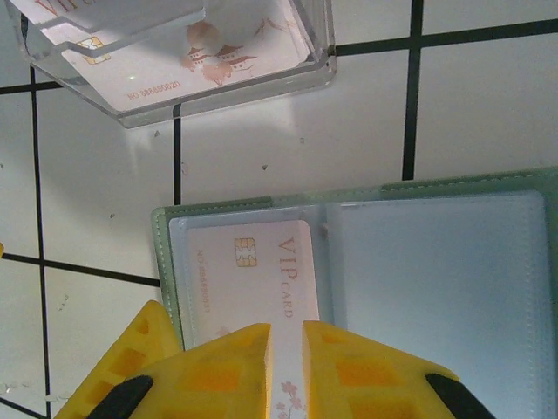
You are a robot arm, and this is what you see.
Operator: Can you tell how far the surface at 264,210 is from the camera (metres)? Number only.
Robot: 0.14
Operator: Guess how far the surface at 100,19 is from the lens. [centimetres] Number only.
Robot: 12
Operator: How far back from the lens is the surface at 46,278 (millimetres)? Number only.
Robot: 201
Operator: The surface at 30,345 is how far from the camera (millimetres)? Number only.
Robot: 213
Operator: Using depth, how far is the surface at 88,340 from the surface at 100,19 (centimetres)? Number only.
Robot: 16
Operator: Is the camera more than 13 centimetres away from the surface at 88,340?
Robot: yes
